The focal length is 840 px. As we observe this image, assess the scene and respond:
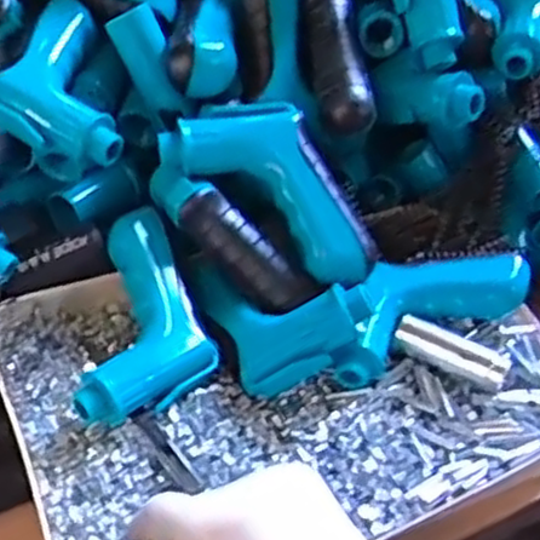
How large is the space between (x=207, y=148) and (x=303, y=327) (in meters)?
0.12

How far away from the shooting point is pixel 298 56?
577 mm

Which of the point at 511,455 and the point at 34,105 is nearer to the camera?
the point at 511,455

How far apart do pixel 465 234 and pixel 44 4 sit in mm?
317

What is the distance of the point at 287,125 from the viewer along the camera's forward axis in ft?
1.70

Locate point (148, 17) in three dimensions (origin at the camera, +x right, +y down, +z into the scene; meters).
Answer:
(-0.074, -0.153, 0.549)

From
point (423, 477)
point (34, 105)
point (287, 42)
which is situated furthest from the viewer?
point (287, 42)

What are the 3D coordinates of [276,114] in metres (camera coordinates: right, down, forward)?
(0.004, -0.090, 0.520)

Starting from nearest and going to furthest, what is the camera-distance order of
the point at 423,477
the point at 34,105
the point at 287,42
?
the point at 423,477, the point at 34,105, the point at 287,42

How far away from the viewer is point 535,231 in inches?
23.37

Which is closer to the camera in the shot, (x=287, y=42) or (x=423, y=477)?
(x=423, y=477)

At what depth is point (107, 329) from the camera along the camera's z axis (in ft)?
1.77

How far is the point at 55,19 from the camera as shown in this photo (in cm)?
57.5

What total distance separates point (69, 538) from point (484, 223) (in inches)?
13.83

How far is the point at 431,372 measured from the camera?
0.51 meters

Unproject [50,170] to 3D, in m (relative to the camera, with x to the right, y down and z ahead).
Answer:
(-0.139, -0.061, 0.553)

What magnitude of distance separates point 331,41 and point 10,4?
205 mm

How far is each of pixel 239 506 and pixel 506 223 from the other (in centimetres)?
33.1

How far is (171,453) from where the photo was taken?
452 mm

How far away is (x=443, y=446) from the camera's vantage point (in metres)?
0.48

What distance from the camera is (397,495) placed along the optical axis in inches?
17.72

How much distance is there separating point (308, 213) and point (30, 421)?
202 mm
